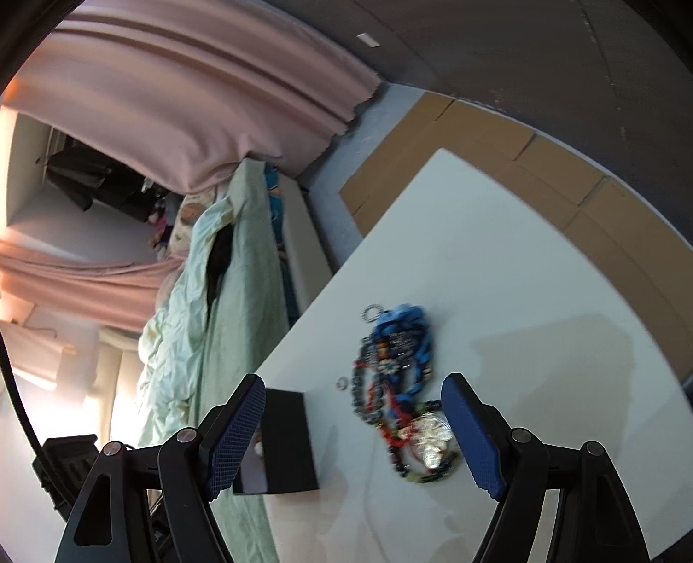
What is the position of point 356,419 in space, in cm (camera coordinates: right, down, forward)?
(0.9, 12.0, 22.9)

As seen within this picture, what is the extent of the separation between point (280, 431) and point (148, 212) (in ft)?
7.80

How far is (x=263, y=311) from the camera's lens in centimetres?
60.3

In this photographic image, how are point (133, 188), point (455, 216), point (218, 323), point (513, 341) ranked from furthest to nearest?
point (133, 188)
point (218, 323)
point (455, 216)
point (513, 341)

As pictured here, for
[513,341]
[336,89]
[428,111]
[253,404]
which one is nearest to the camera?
[253,404]

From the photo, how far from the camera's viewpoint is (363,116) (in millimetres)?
1467

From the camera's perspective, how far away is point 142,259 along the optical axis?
185.8 centimetres

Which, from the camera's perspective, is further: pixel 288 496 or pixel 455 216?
pixel 288 496

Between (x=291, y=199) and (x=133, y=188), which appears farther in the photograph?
(x=133, y=188)

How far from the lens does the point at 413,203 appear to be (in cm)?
25.6

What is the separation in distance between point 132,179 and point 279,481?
8.038 feet

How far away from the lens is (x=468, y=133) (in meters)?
0.80

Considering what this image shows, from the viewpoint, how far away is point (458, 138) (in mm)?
830

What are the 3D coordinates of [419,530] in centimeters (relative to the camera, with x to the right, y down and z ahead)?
(5.2, 17.6, 13.8)

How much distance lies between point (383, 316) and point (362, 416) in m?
0.10

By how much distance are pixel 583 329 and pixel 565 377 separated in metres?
0.03

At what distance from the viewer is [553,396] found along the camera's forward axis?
0.12 m

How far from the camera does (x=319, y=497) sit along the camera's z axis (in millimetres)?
225

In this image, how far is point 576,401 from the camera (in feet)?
0.34

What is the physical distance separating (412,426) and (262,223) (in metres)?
0.86

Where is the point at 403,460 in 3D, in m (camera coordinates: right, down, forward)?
(0.042, 0.131, 0.177)

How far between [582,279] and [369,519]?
0.24 metres
